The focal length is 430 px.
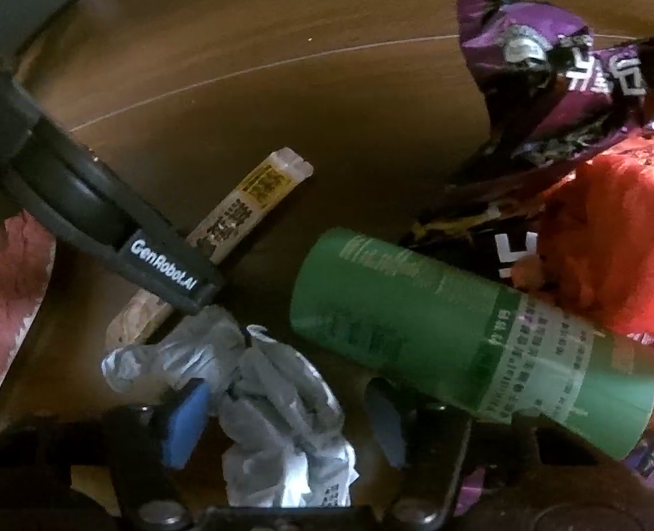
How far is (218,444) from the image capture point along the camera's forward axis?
208 mm

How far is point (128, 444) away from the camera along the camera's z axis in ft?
0.230

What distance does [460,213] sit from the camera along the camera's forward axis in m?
0.184

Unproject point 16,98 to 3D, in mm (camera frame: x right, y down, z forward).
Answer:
(-86, -49, 91)

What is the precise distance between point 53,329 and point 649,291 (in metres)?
0.338

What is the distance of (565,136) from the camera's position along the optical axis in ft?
0.387

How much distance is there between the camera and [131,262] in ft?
0.450

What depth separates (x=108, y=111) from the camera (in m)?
0.321

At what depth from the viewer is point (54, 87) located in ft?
1.199

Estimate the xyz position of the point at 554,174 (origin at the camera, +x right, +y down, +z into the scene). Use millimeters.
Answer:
(82, -33, 136)

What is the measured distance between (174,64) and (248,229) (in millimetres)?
188

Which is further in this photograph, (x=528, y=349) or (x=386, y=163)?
(x=386, y=163)

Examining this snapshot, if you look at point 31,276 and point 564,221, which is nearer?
point 564,221

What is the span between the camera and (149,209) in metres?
0.135

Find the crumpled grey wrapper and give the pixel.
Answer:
(276, 402)

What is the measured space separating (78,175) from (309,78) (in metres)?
0.203

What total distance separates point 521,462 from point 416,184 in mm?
185
